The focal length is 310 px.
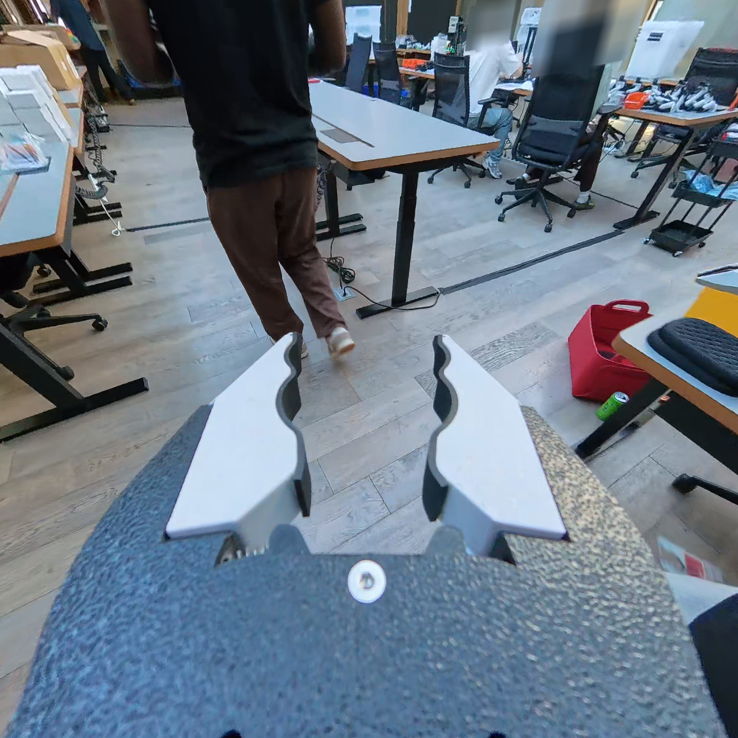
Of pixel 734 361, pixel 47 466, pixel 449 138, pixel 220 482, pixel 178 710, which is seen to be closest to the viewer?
pixel 178 710

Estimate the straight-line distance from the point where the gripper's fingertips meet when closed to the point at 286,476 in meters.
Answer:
0.092

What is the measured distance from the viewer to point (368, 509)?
1.146 m

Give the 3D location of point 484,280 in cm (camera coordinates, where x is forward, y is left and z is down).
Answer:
(214.8, -80.4, -61.7)

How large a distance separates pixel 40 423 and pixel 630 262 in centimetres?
363.3

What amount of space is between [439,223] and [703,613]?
112.22 inches

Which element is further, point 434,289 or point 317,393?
point 434,289

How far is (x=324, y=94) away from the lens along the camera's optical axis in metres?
2.248

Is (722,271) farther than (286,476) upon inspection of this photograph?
Yes

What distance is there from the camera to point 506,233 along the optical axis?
8.518 ft

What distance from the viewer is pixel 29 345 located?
1.481m

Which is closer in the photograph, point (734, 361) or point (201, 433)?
point (201, 433)

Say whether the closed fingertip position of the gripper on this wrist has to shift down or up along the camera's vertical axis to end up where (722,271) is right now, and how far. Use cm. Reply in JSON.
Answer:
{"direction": "up", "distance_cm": 7.7}

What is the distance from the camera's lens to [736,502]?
3.426 ft

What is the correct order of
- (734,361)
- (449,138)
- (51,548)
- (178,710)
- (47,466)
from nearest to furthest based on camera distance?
(178,710), (734,361), (51,548), (47,466), (449,138)

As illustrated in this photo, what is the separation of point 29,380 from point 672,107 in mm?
4008

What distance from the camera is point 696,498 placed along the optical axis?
45.96 inches

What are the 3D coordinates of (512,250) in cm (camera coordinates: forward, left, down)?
(240.9, -111.4, -92.0)

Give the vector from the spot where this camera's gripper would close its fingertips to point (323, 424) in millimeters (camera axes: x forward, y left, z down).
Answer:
(1232, 205, 265)

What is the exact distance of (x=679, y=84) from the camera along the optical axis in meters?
2.379

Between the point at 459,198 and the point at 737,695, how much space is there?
3499mm

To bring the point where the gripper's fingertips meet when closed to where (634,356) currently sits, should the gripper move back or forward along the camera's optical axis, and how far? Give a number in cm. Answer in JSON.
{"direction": "forward", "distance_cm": 50.8}

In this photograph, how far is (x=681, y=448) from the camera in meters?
1.304

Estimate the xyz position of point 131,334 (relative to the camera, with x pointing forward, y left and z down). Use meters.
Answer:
(1.767, 1.354, -0.196)

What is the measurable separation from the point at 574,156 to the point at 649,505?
2.401 meters

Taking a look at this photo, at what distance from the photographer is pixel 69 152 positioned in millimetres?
1515

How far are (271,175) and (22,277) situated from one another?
1.268 metres
